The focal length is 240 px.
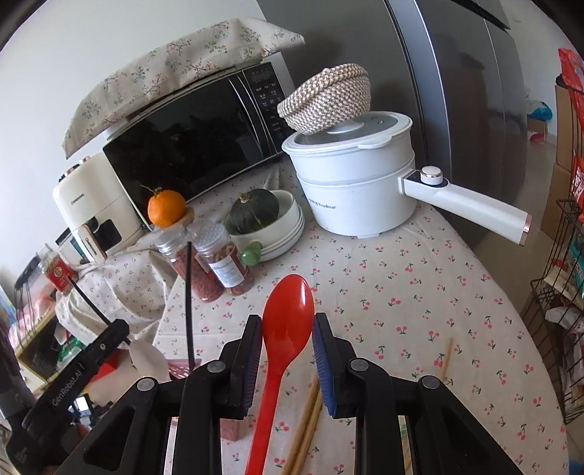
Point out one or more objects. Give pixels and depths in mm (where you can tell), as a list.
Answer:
- wire rack (573, 298)
- red spoon (287, 317): 128 mm

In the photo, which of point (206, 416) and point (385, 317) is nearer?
point (206, 416)

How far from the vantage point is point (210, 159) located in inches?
20.71

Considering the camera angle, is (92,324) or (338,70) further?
(92,324)

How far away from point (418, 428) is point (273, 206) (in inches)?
16.58

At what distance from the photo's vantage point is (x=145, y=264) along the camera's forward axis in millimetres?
543

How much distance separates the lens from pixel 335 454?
16.4cm

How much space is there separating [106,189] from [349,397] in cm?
70.6

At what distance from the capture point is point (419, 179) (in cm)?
31.5

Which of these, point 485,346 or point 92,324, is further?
point 92,324

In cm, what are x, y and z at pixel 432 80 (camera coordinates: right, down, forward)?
(26.7, -31.0, 32.6)

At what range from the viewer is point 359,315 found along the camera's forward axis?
0.301 meters

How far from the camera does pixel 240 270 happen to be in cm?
38.9

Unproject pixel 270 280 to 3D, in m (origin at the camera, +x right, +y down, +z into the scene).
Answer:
(-0.038, 0.076, 0.413)

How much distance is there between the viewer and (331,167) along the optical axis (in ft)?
1.105

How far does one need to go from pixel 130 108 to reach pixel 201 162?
22.4 centimetres

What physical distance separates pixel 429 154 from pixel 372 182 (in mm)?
241

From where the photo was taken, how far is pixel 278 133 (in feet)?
1.834
